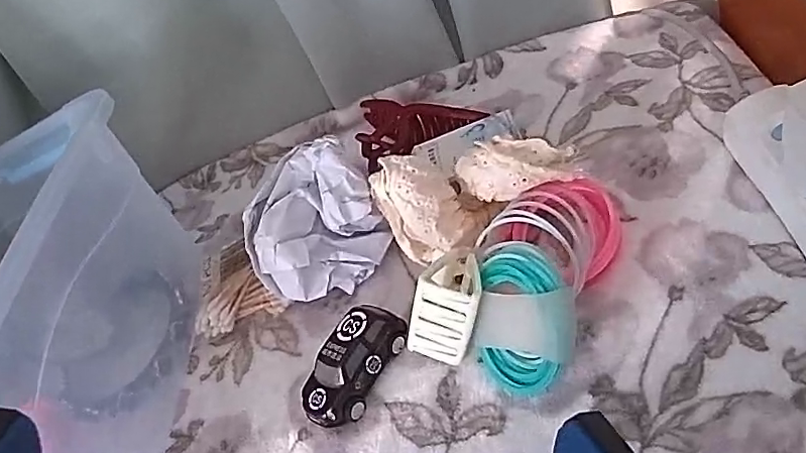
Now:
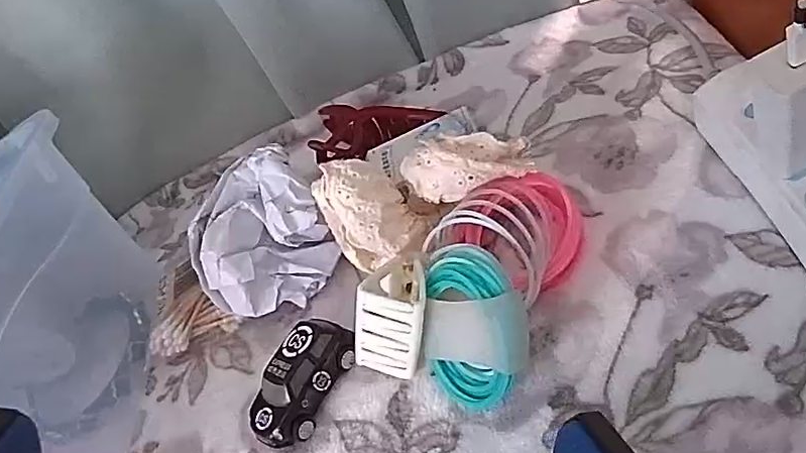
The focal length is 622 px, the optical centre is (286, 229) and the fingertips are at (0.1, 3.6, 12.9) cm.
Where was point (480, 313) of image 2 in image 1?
[533, 305]
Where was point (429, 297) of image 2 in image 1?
[483, 289]
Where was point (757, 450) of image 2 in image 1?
[774, 439]
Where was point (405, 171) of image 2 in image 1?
[460, 169]
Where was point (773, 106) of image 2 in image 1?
[800, 132]
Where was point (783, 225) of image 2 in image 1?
[801, 239]
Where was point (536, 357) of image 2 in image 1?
[578, 349]
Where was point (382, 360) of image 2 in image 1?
[434, 346]
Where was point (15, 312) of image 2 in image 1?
[72, 288]
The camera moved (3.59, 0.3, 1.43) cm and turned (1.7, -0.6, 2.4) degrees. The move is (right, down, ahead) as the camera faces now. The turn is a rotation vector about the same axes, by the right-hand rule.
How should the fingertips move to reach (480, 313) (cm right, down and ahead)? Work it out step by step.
In image 1: (533, 305)
Lens distortion: too large to triangulate
Depth by eye ≈ 24.8 cm
Right of the camera ≈ 8.0 cm
Down from the camera ≈ 3.5 cm
Offset = (right, down, depth) − fingertips = (8.0, 3.5, 24.8) − (0.1, 3.6, 12.9) = (7.9, -0.1, 11.9) cm
Would the fingertips close on that exact spot? no
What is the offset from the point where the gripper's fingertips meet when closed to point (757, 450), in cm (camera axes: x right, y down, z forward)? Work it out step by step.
In image 1: (774, 439)
Lens distortion: too large to triangulate
Depth by eye ≈ 17.6 cm
Right of the camera ≈ 18.0 cm
Down from the camera ≈ 8.5 cm
Offset = (right, down, depth) − fingertips = (18.0, 8.5, 17.6) − (0.1, 3.6, 12.9) = (17.9, 4.9, 4.7) cm
Would the fingertips close on that exact spot? no
